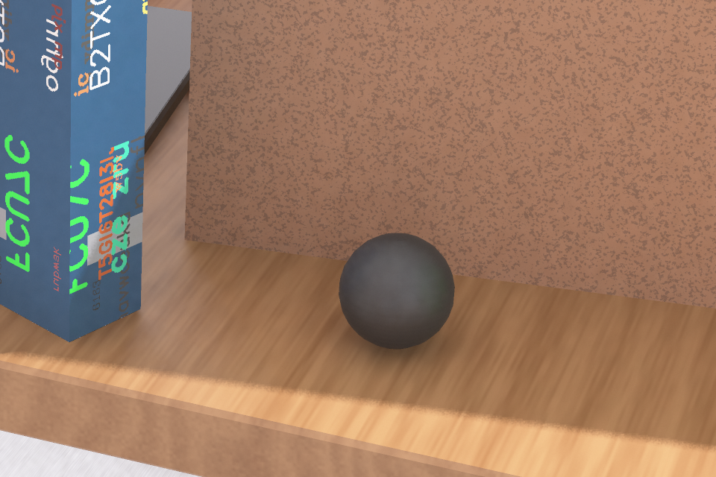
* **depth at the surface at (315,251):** 96.2 centimeters
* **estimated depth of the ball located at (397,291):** 87.8 centimeters
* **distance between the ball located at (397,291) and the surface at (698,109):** 13.5 centimeters
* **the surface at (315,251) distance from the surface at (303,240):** 0.7 centimeters
